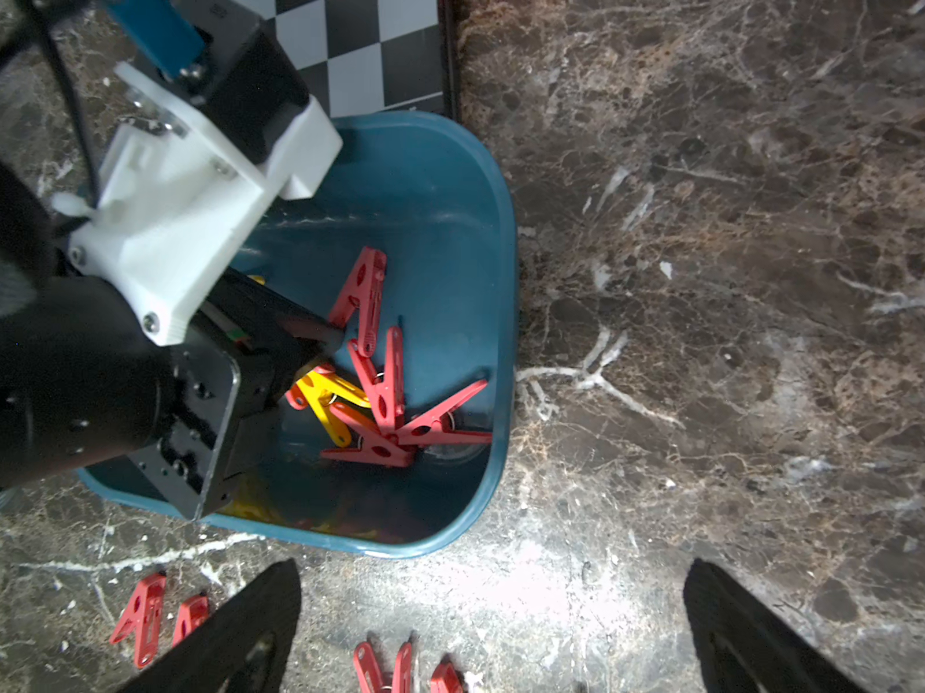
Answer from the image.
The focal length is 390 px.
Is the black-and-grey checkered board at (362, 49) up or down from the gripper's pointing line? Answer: up
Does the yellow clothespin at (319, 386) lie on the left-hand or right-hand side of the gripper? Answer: left
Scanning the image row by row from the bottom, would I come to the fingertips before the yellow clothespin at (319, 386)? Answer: yes
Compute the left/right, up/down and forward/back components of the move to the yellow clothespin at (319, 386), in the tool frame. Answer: 9.8 cm left, then 2.6 cm down, then 12.9 cm forward
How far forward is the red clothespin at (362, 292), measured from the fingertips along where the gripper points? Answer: 14.7 cm
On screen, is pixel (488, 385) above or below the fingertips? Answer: above
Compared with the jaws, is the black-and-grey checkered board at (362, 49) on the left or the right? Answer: left
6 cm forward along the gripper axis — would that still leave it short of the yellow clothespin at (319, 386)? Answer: yes
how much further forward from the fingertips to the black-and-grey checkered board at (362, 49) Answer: 18.4 cm
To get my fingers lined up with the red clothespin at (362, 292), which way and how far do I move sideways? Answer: 7.3 cm left
